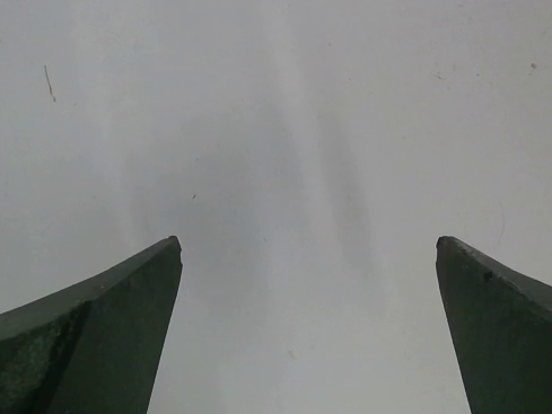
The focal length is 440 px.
Question: Find which of pixel (97, 119) and pixel (535, 353) lies farther from the camera.
Answer: pixel (97, 119)

Question: Depth of pixel (439, 32) from the viewer in centimeters? Round it. Say it as you would aloud.
Answer: thirty centimetres

Question: Compute the depth of pixel (430, 250) in camera coordinates. Answer in centimeters. Round it. Say it as you would aloud.
Answer: thirty centimetres

Question: From this vantage point, how far off is pixel (329, 20) in centimeters? Round it. Say it as you would aloud.
Answer: thirty centimetres

Question: Depth estimate for pixel (87, 158), please. Answer in centimeters. Round it. Say it as you would aloud.
Answer: thirty-one centimetres

